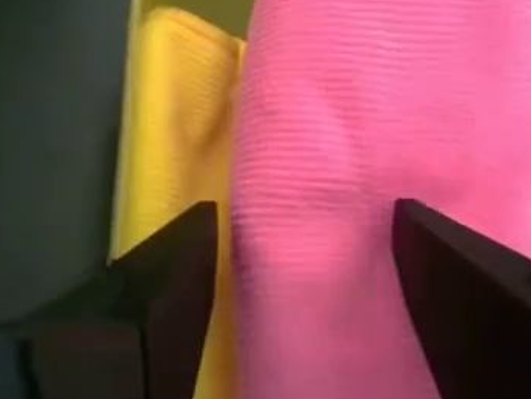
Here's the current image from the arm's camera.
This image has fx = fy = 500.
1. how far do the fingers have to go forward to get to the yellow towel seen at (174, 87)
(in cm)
Looks like 3.1 cm.
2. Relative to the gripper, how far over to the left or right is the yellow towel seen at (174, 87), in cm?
Maybe 3.2 cm to the left.
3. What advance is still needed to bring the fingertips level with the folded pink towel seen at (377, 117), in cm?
Approx. 1.1 cm.
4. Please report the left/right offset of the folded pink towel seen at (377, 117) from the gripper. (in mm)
That's 17 mm to the right.
